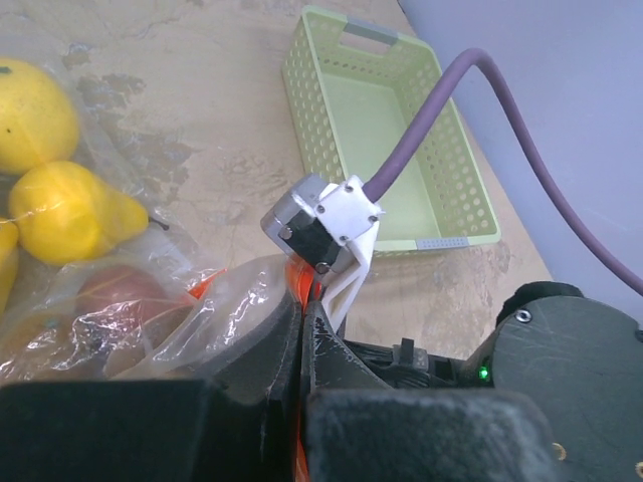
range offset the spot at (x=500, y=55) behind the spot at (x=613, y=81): 0.102m
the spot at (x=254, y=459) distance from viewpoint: 0.053m
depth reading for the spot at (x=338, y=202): 0.155m
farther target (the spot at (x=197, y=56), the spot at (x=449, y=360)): the spot at (x=197, y=56)
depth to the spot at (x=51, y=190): 0.261m
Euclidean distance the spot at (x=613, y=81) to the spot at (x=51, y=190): 0.671m
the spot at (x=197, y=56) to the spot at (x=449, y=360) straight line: 0.422m
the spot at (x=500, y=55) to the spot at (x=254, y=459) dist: 0.737m
